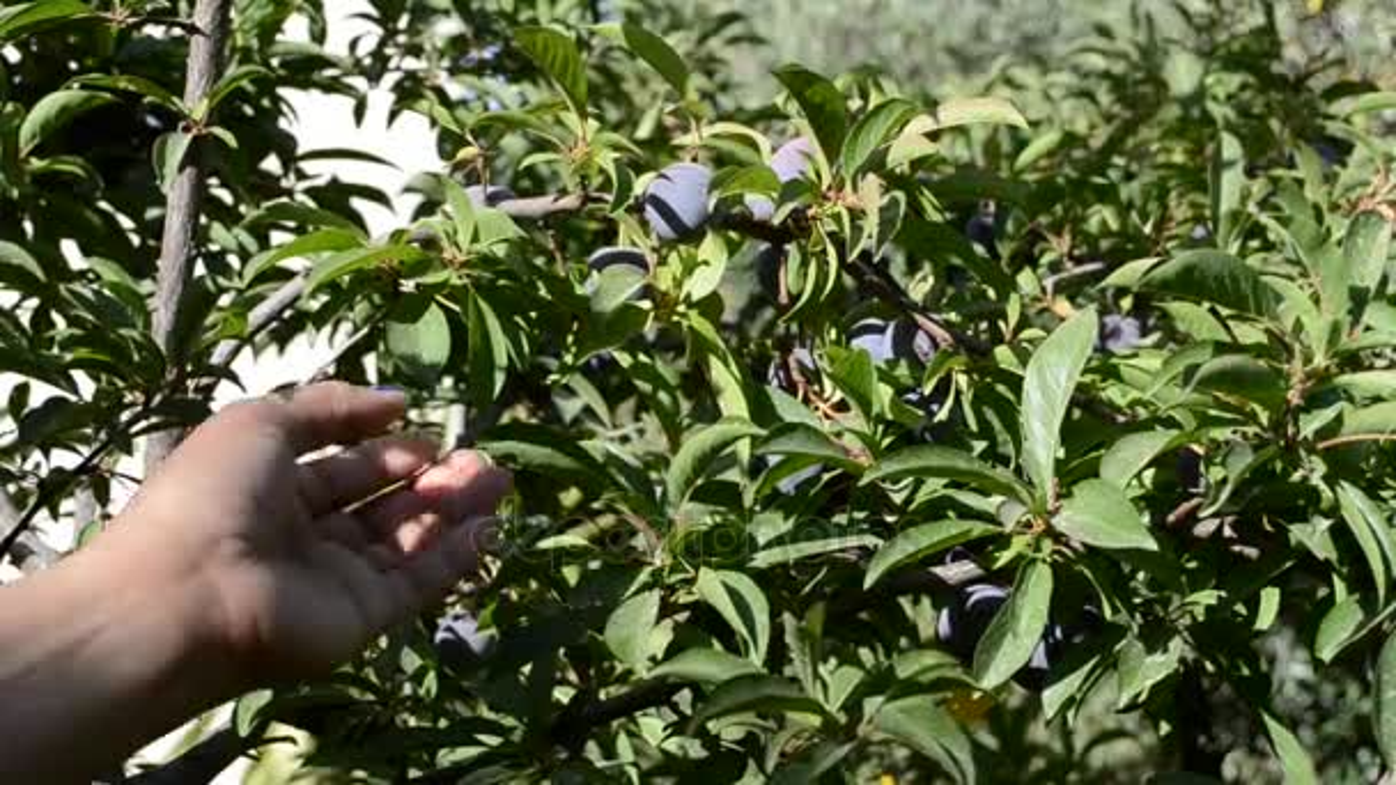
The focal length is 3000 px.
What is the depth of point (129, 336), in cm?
128.5
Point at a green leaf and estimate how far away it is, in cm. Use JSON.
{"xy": [1052, 395], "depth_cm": 115.8}
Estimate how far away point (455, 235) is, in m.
1.227
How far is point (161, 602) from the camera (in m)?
1.115
